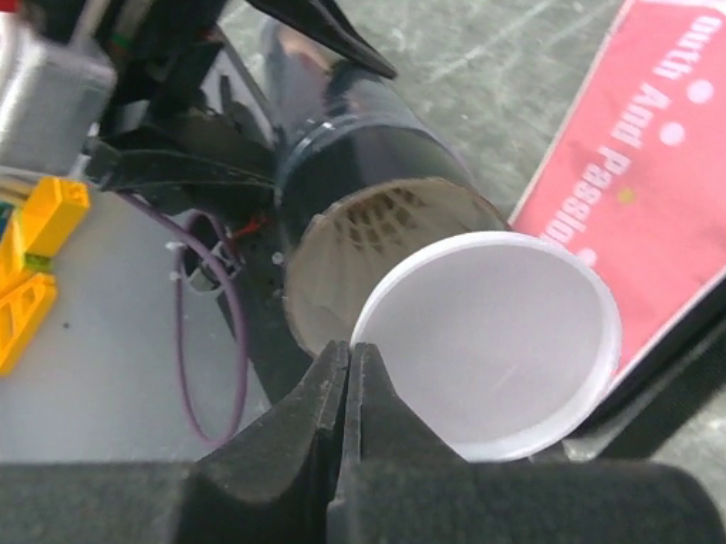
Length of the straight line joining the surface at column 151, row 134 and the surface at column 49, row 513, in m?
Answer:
0.259 m
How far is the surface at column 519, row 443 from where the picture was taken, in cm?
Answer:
15.5 cm
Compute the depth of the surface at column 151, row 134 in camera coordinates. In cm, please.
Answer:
26.9 cm
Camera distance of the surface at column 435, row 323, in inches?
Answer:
5.7 in
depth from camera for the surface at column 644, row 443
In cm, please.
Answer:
30.9 cm
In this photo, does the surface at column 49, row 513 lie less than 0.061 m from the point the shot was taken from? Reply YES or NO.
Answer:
YES
